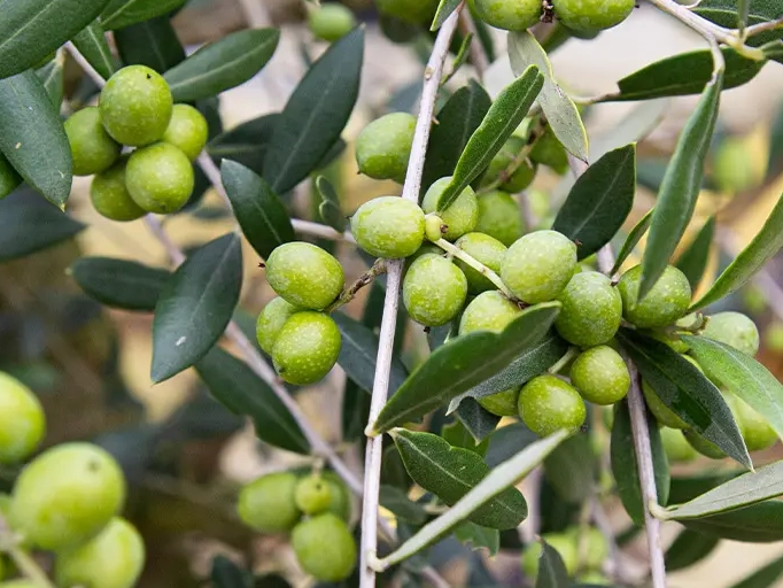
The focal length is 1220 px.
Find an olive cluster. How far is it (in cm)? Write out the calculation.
Pixel: (150, 139)
Endpoints: (134, 66), (138, 217)
Size in pixels = sqrt((138 - 134)**2 + (217 - 66)**2) = 151 px
Actual size ~ 4.4 cm
Distance from the camera = focal length * actual size / size in pixels = 1220 * 4.4 / 151 = 35.5 cm
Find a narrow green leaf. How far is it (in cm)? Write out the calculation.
Pixel: (681, 187)
Endpoints: (644, 295), (720, 75)
Size in pixels = sqrt((720 - 644)**2 + (295 - 75)**2) = 233 px
Actual size ~ 5.4 cm
Distance from the camera = focal length * actual size / size in pixels = 1220 * 5.4 / 233 = 28.3 cm
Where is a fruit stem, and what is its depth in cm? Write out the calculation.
Pixel: (475, 267)
Endpoints: (436, 239), (518, 300)
Size in pixels = sqrt((518 - 436)**2 + (300 - 239)**2) = 102 px
Actual size ~ 2.6 cm
Distance from the camera = focal length * actual size / size in pixels = 1220 * 2.6 / 102 = 31.1 cm
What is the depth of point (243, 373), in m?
0.450
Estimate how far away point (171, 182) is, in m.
0.349
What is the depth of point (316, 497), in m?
0.428
